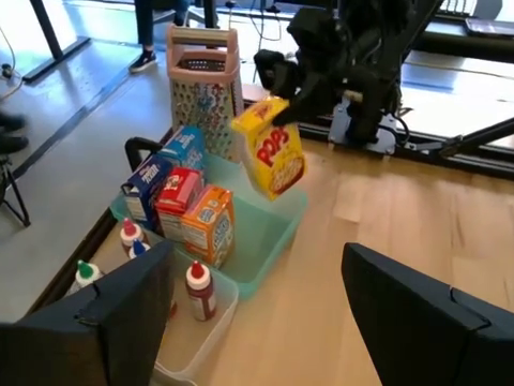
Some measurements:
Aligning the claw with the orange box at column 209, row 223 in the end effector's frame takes 31 mm to the left and 120 mm down.
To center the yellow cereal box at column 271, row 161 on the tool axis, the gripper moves 47 mm to the right and 54 mm down.
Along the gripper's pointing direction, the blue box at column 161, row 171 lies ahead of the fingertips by 379 mm.
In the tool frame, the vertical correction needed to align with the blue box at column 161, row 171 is 79 mm down.
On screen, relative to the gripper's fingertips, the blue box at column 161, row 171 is higher.
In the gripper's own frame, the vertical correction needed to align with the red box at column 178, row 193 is 96 mm down.
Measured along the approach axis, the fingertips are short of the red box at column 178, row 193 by 332 mm.
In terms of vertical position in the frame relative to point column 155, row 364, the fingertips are further up.
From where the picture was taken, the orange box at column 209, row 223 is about 425 mm away.
